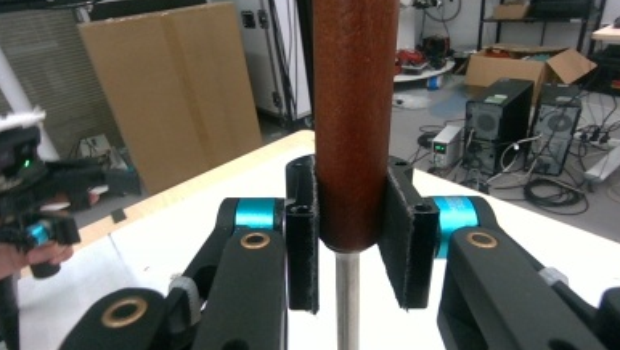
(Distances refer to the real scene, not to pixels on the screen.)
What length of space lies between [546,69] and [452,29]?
118.9 cm

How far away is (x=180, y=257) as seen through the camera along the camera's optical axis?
0.477m

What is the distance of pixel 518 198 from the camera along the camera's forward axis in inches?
59.53

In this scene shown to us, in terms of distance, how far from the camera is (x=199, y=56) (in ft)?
6.039

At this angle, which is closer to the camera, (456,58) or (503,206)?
(503,206)

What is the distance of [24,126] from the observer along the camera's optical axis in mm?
314

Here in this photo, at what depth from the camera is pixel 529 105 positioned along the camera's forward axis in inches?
66.39

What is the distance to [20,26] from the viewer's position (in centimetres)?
200.0

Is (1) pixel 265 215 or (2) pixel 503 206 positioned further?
(2) pixel 503 206

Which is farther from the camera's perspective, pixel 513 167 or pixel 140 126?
pixel 140 126

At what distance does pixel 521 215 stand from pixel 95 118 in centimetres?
259.9

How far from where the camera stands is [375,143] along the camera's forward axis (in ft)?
0.280

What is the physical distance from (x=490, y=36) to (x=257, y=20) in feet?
6.894

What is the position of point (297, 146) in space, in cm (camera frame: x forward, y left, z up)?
(73.5, 2.5, 5.9)

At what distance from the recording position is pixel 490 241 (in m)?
0.066

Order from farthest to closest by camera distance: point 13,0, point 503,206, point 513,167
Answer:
point 513,167 → point 13,0 → point 503,206

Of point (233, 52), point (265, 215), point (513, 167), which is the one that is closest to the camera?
point (265, 215)

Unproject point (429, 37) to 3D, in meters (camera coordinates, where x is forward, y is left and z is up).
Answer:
(3.101, -1.071, 1.231)

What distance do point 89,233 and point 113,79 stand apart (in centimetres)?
135.5

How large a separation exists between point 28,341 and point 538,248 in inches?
23.35

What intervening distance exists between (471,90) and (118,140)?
2.595m

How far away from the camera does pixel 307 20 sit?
1405mm

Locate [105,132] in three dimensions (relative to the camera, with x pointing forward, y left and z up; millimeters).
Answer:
(2392, 1414, 294)
